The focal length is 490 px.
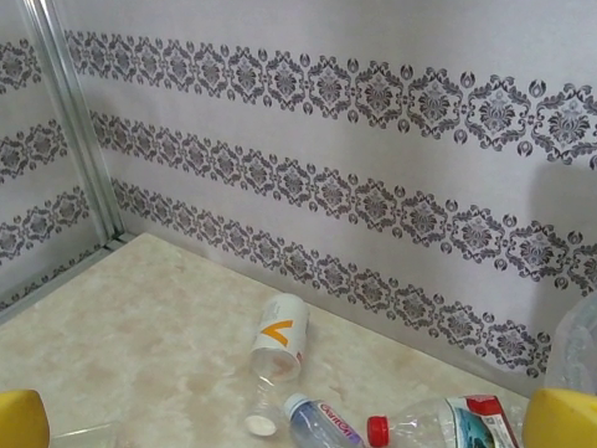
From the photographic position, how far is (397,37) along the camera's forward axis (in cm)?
46.9

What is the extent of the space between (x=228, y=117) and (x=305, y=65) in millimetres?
153

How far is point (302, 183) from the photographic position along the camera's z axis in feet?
2.08

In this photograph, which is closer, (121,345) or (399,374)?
(399,374)

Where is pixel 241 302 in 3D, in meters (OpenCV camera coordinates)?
(-0.089, 0.121, 0.756)

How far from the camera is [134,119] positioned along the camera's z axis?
776mm

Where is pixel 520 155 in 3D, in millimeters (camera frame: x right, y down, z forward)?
(205, -63, 456)

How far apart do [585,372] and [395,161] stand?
30.8 cm

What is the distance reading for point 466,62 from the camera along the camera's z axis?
444 millimetres

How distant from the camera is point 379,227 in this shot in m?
0.60

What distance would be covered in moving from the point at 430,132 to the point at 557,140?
0.383 ft

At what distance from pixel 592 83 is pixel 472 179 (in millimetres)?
135

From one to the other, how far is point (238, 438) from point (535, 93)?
47.4cm

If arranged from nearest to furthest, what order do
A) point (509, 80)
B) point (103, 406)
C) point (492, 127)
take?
point (509, 80), point (492, 127), point (103, 406)

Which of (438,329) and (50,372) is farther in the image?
(50,372)

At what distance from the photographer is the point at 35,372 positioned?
26.07 inches

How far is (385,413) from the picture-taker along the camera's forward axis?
1.905ft

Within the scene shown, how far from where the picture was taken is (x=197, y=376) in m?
0.64

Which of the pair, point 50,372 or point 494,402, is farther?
point 50,372

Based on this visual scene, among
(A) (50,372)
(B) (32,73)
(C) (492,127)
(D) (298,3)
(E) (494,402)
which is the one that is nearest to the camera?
(C) (492,127)

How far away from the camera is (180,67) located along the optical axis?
0.66 meters

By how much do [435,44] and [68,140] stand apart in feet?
2.21

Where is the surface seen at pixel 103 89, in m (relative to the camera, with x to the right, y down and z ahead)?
(-0.317, -0.218, 0.785)
